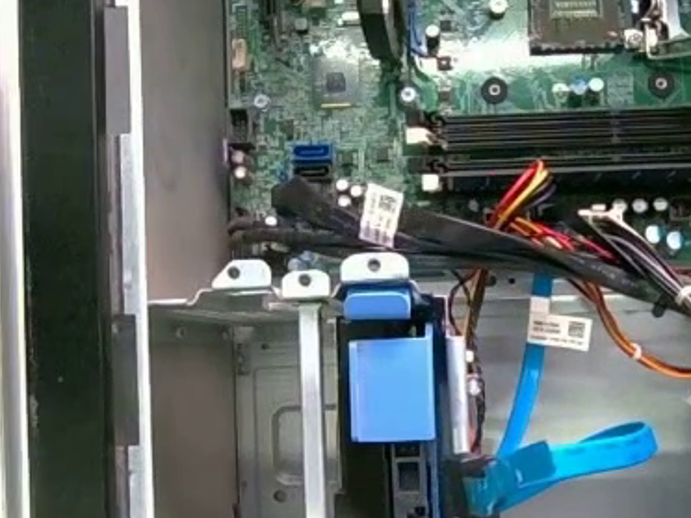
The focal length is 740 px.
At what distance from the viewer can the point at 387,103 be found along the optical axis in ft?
1.114

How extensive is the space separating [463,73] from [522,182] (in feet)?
0.310

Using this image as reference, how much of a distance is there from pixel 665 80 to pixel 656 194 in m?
0.052

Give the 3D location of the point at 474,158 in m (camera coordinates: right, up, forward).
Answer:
(0.057, 0.044, 0.327)

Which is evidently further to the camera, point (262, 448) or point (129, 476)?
point (262, 448)

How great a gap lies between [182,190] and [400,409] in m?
0.141

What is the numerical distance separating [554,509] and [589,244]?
13.3 centimetres

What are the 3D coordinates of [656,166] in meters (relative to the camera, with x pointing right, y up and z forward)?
(0.129, 0.039, 0.299)

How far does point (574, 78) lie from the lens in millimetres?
327

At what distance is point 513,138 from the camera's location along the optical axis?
0.323 metres

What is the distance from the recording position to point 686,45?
1.056 ft

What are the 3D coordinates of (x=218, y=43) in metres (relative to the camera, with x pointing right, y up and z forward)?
(-0.055, 0.094, 0.344)

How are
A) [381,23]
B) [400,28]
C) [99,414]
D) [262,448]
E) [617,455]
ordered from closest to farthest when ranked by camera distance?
[99,414], [617,455], [381,23], [400,28], [262,448]

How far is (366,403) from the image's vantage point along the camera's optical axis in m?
0.185

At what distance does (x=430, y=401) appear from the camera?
18.4 cm

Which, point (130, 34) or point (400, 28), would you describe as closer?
point (130, 34)

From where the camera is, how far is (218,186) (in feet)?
1.069

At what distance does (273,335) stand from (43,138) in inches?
6.80

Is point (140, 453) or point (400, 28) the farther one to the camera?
point (400, 28)

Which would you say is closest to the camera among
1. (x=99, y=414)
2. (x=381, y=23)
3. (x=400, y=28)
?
(x=99, y=414)

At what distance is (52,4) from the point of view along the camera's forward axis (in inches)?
7.54

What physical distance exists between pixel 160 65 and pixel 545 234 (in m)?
0.150

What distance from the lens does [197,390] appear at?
11.39 inches
